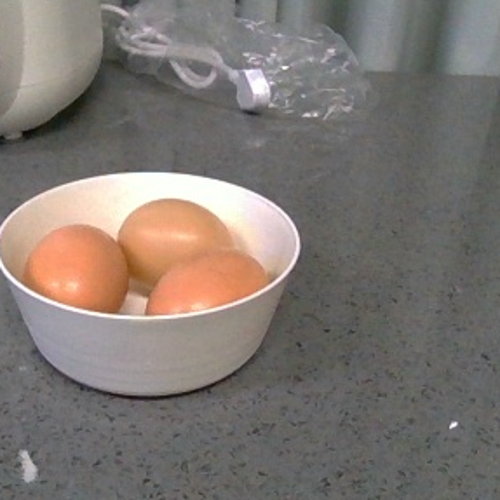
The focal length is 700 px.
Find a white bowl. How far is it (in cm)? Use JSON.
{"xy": [133, 354], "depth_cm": 23.9}
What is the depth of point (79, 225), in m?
0.291
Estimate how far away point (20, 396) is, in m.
0.263
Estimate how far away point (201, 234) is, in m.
0.293
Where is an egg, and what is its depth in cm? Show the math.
Position in the image: (77, 263)
Endpoints: (32, 250), (128, 281)
Span in pixels = √((128 − 32)² + (281 − 250)²) = 101 px
Real span ≈ 4.0 cm
Depth = focal length × real span ÷ span in pixels = 700 × 4.0 ÷ 101 = 27.7 cm
